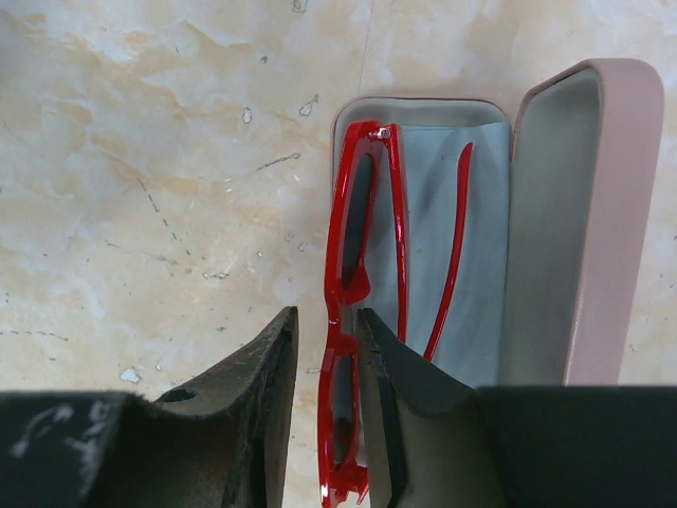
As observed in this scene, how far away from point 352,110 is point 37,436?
0.155 metres

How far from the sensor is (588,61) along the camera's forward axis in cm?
9.7

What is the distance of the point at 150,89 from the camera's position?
165 millimetres

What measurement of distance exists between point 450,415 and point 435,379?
0.042 meters

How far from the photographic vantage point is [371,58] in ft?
0.537

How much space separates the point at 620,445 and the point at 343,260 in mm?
125

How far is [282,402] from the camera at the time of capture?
4.05 inches

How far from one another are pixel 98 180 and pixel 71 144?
0.017 m

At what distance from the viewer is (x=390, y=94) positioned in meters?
0.167

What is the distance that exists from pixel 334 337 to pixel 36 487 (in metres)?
0.122

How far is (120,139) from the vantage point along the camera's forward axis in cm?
16.9

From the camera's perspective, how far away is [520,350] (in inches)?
5.70

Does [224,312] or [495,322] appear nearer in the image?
[495,322]

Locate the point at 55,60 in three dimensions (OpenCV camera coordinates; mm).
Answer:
(-112, -77, 162)

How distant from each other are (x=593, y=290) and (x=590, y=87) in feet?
0.156

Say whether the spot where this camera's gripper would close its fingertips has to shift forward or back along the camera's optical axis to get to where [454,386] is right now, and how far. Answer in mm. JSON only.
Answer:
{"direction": "back", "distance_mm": 71}

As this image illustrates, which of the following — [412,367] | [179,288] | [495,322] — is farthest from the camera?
[179,288]

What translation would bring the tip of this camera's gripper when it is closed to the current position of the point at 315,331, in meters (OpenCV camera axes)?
(-0.007, 0.014, 0.039)

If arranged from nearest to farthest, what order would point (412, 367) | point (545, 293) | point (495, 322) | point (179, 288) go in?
point (412, 367), point (545, 293), point (495, 322), point (179, 288)

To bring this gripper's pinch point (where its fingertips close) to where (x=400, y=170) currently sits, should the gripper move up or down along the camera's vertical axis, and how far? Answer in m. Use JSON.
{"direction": "up", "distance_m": 0.050}

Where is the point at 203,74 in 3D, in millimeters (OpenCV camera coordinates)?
(-54, -73, 164)

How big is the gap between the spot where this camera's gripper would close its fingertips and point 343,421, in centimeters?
5.0

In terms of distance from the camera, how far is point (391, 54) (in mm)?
164

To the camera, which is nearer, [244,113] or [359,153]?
[359,153]

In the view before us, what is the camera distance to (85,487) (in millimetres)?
29

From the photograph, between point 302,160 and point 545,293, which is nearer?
point 545,293

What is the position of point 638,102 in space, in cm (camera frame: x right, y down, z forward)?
(6.6, -3.4, 9.0)
